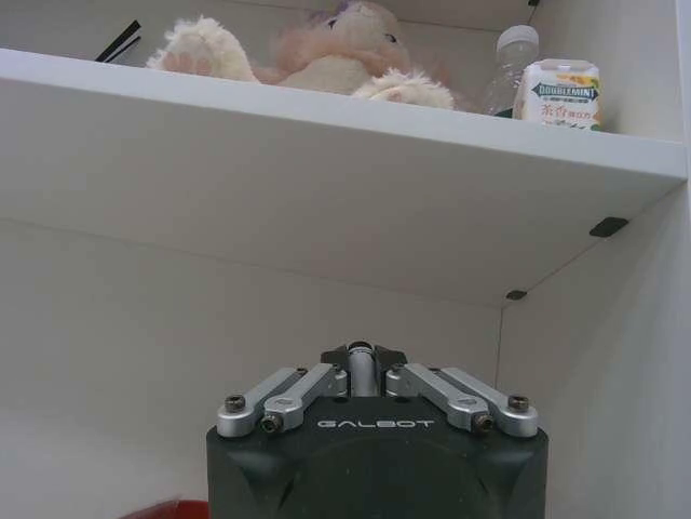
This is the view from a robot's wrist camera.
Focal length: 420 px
Q1. How distant is the surface at x=240, y=383 from the surface at x=81, y=211? Give it in inches. A rough figure will do. Number only.
A1. 8

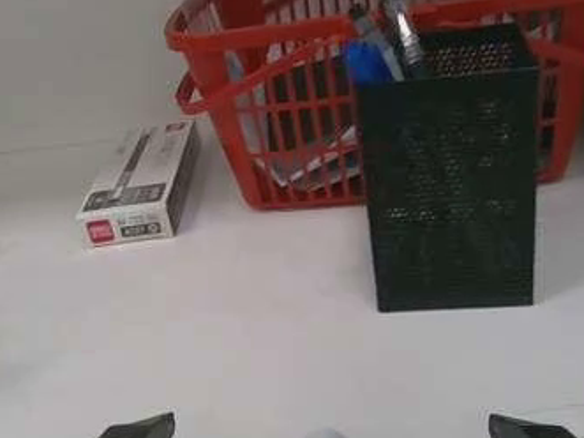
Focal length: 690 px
Q2. How distant is the surface at x=4, y=283 from the surface at x=194, y=322? Give it in inches. A rough figure will do. Number only.
A2. 5

